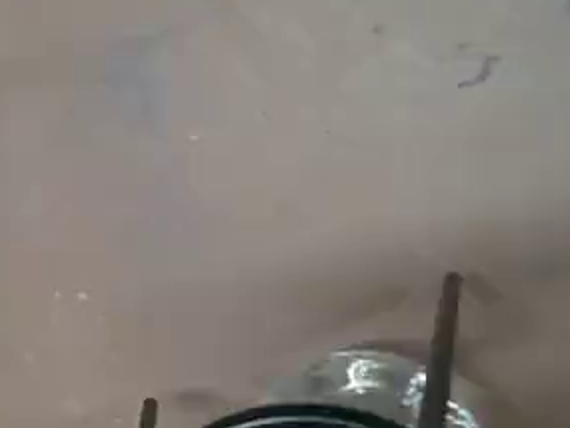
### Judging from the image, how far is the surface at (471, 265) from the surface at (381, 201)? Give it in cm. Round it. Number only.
4

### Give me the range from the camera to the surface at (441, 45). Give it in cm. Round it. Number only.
28

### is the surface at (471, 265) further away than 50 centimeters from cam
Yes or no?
No

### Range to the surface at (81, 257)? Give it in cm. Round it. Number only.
30

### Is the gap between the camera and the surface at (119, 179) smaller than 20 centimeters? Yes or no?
No

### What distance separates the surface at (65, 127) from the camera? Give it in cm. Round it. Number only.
30

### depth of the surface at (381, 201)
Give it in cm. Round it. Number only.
28

